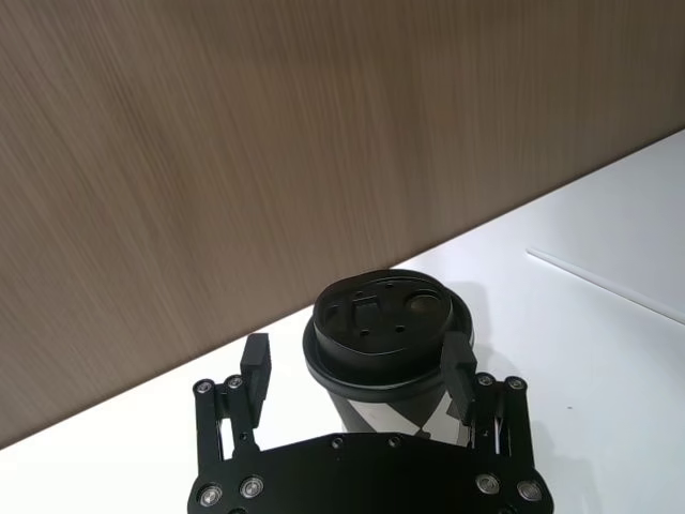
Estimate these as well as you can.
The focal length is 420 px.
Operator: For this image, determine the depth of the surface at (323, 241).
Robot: That's 39.3 centimeters.
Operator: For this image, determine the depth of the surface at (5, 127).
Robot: That's 26.2 centimeters.
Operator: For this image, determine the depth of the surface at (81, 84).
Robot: That's 26.9 centimeters.
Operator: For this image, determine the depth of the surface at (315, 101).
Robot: That's 33.6 centimeters.
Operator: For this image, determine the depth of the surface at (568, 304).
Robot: That's 36.2 centimeters.
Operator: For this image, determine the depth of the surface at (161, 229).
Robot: That's 32.7 centimeters.
